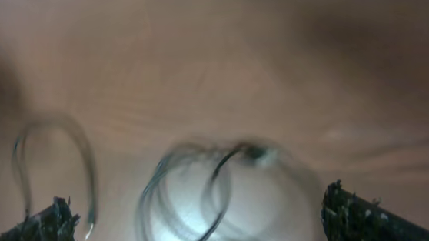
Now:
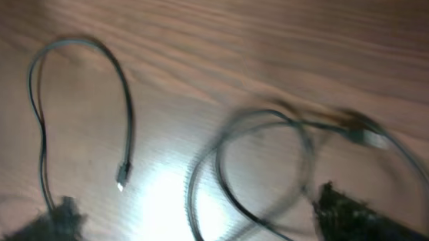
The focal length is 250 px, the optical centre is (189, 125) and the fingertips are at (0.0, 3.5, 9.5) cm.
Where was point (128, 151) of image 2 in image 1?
[93, 202]
